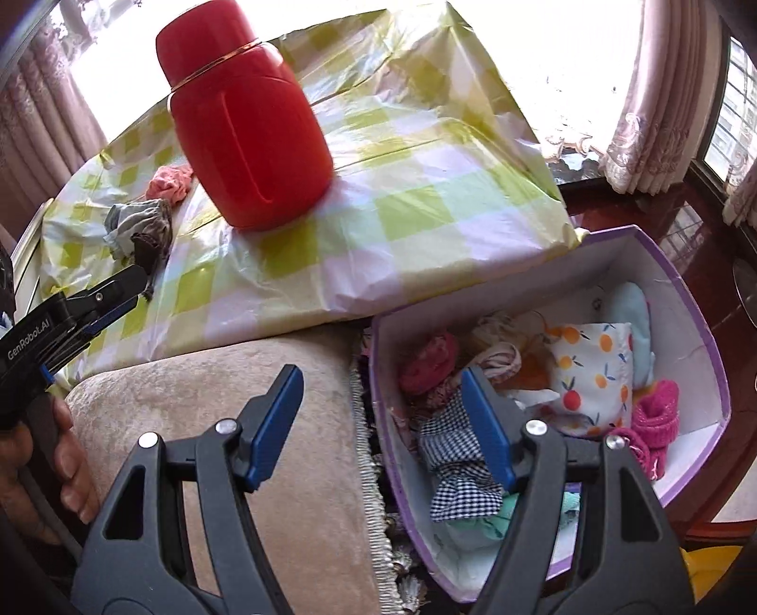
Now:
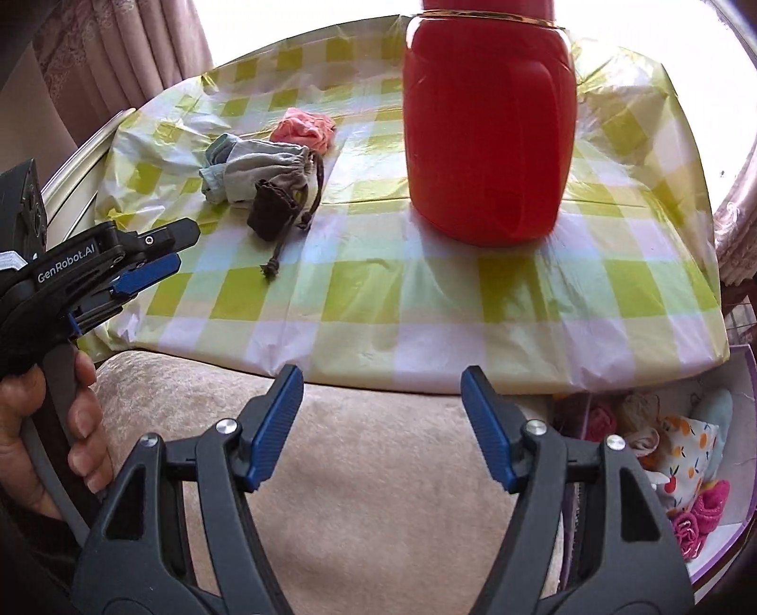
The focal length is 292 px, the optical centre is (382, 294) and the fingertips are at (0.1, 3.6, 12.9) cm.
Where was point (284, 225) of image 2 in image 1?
[155, 261]
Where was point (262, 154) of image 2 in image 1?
[136, 213]
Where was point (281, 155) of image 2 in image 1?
[146, 210]
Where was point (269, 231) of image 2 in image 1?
[147, 268]
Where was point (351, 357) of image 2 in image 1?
[185, 333]
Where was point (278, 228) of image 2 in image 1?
[151, 265]
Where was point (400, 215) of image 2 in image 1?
[220, 227]
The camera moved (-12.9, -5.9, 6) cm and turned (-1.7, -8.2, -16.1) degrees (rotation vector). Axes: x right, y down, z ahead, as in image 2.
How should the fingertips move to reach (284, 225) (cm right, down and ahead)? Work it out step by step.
In image 1: (155, 261)
Lens distortion: too large to triangulate
Estimated depth ≈ 25.3 cm
Right of the camera ≈ -9.0 cm
Down from the camera ≈ -6.5 cm
From the fingertips = (right, down, depth) - fingertips = (-9.0, -6.5, 25.3) - (0.1, 3.6, 12.9) = (-9.1, -10.1, 12.4) cm
Between the fingers? no
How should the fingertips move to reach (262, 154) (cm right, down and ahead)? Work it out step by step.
In image 1: (136, 213)
Lens distortion: too large to triangulate
Estimated depth ≈ 26.4 cm
Right of the camera ≈ -12.7 cm
Down from the camera ≈ -14.9 cm
From the fingertips = (right, down, depth) - fingertips = (-12.7, -14.9, 26.4) - (0.1, 3.6, 12.9) = (-12.8, -18.5, 13.5) cm
Between the fingers? no
